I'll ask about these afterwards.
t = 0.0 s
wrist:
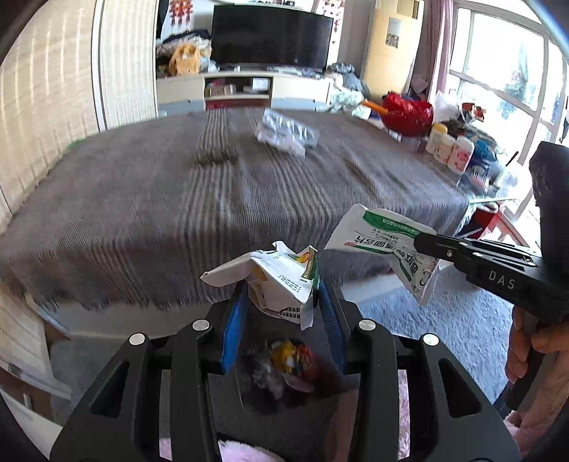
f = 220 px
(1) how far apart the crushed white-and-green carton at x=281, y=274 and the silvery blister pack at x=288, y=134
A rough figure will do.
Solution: Around 13 in.
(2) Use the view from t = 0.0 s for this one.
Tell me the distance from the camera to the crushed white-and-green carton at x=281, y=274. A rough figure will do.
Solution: Around 4 in.
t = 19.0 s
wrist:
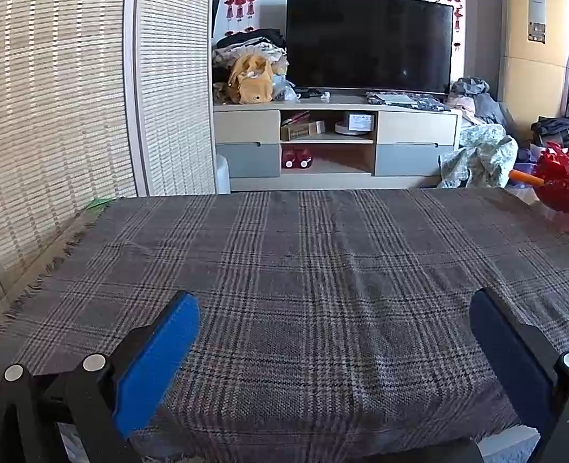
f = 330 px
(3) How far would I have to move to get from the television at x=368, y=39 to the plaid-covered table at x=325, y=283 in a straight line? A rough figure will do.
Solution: Around 72 in.
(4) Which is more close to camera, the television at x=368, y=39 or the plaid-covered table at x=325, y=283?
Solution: The plaid-covered table.
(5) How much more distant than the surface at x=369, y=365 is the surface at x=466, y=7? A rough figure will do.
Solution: Around 52 in.
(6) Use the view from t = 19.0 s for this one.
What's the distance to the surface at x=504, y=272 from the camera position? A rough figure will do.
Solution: Around 17 in.
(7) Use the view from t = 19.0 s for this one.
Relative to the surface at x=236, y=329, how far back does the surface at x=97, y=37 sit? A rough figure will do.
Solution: Around 9 in.
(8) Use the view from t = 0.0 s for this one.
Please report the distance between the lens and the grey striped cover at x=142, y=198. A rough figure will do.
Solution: Around 9 in.
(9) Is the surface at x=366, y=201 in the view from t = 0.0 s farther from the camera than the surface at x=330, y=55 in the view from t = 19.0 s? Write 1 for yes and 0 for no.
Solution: 0
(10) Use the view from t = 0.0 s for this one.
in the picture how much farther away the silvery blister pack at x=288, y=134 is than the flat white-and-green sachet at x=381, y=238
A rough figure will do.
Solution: Around 7 in.
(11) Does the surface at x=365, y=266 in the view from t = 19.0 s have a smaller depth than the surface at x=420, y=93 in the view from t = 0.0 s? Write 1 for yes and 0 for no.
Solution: 1
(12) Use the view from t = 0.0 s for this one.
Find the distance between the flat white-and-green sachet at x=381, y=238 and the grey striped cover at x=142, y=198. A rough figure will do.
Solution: Around 11 in.
